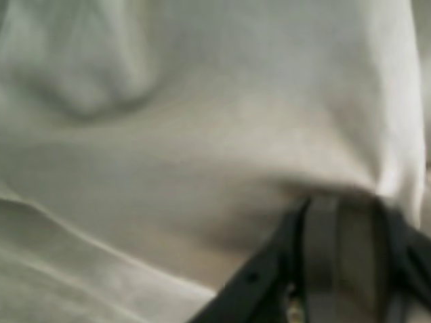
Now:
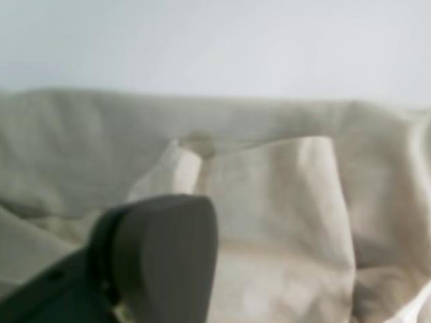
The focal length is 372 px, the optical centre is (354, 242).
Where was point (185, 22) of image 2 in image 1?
out of view
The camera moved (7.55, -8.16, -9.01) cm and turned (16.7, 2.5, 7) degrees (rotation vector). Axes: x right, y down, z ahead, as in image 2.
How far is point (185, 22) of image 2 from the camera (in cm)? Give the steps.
Same point in image 1: out of view, so can't triangulate
Estimated depth ≈ 25.7 cm
